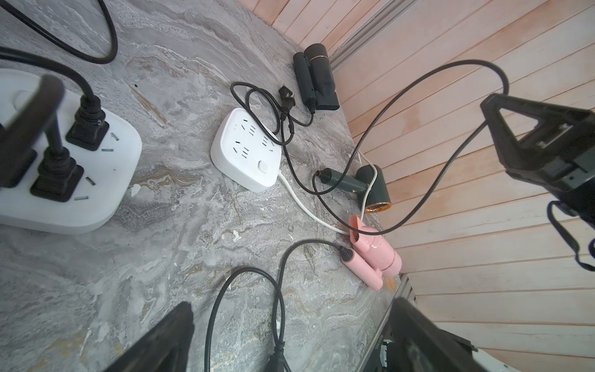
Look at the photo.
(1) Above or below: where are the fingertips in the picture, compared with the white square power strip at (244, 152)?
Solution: below
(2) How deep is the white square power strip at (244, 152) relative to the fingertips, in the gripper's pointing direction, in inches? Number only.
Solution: 8.1
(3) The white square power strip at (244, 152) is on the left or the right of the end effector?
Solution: left
